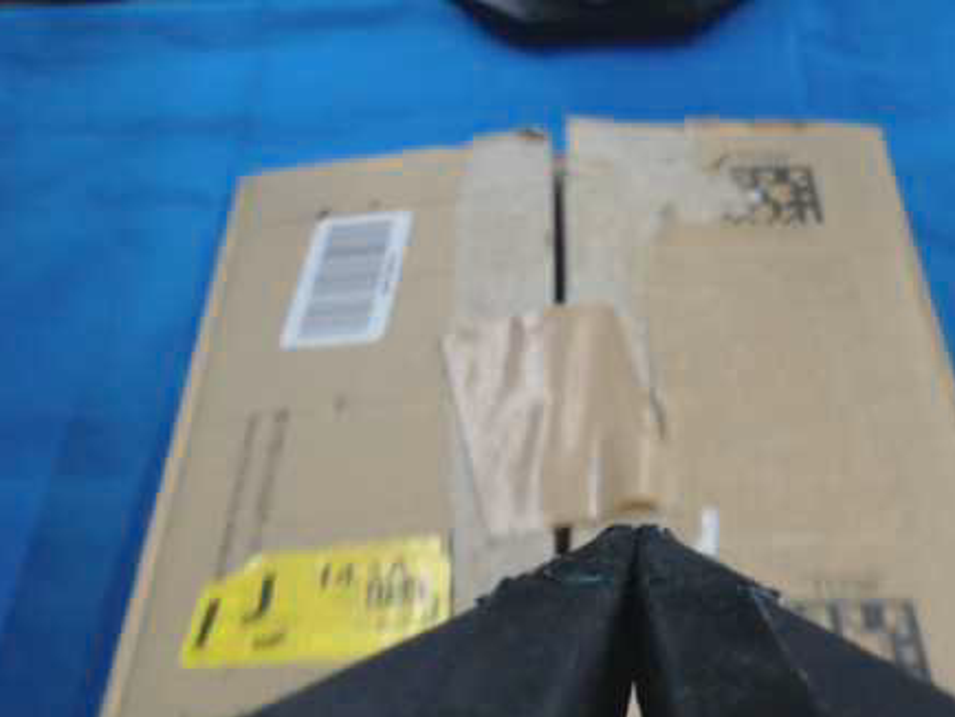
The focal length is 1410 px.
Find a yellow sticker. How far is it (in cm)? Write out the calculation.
Position in the image: (337, 603)
Opposite edges: (192, 619), (450, 591)
Span in pixels = √((450 - 192)² + (619 - 591)²) = 260 px
Real span ≈ 6.0 cm
Distance = focal length × real span / span in pixels = 1410 × 6.0 / 260 = 32.5 cm
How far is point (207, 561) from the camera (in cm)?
33.3
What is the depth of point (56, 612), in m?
0.46
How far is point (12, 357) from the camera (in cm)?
56.2
